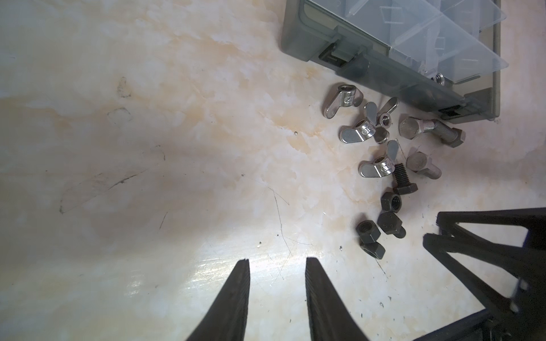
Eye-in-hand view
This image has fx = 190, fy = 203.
Input: Seen from the wrist camera, if the gripper carried a box over to the black bolt at [406, 187], which way would the gripper move, right or left?
Output: right
Input: Which way, left or right, should a helper shove the black bolt at [406, 187], as seen by the camera, so the gap between it and the gripper shrinks?
Output: left
Input: Should a planner that only sees the right half of the picture be able to grasp the small black hex nut at [391, 200]?
Output: yes
